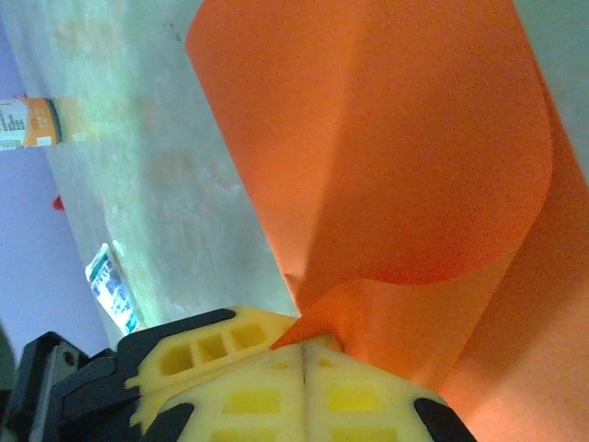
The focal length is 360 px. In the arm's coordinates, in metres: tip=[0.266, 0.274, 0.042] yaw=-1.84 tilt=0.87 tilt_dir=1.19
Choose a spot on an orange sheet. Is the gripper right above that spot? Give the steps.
Orange sheet: at (399, 146)
Where the gripper would land: (376, 316)
Offset right in the picture ≈ 0.005 m
Offset up in the picture ≈ 0.052 m
Picture right, in the arm's axes = (cos(yaw), sin(yaw)) = (cos(-1.84), sin(-1.84)) = (-0.266, -0.964)
Picture up, in the arm's axes = (-sin(yaw), cos(yaw)) = (0.964, -0.266)
Move = offset right × picture right + offset up × picture up = 0.005 × (-0.266, -0.964) + 0.052 × (0.964, -0.266) = (0.049, -0.019) m
Target = tip + move = (0.266, 0.274) + (0.049, -0.019) = (0.315, 0.255) m
Length of the move = √(0.049² + (-0.019)²) = 0.053 m
Lined up (within 0.02 m)? 0.053 ≥ 0.02, so no
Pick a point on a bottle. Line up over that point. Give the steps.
Bottle: at (29, 123)
Where the gripper would land: (376, 316)
Offset right in the picture ≈ -0.427 m
Offset up in the picture ≈ 0.042 m
Picture right, in the arm's axes = (cos(yaw), sin(yaw)) = (cos(-1.84), sin(-1.84)) = (-0.266, -0.964)
Picture up, in the arm's axes = (-sin(yaw), cos(yaw)) = (0.964, -0.266)
Move = offset right × picture right + offset up × picture up = -0.427 × (-0.266, -0.964) + 0.042 × (0.964, -0.266) = (0.154, 0.400) m
Target = tip + move = (0.266, 0.274) + (0.154, 0.400) = (0.420, 0.674) m
Length of the move = √(0.154² + 0.400²) = 0.429 m
Lined up to begin with (within 0.02 m)? 0.429 ≥ 0.02, so no
